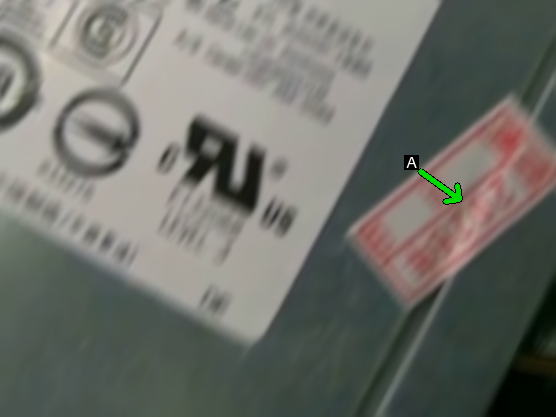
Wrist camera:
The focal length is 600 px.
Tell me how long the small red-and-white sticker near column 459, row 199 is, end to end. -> 0.6 in
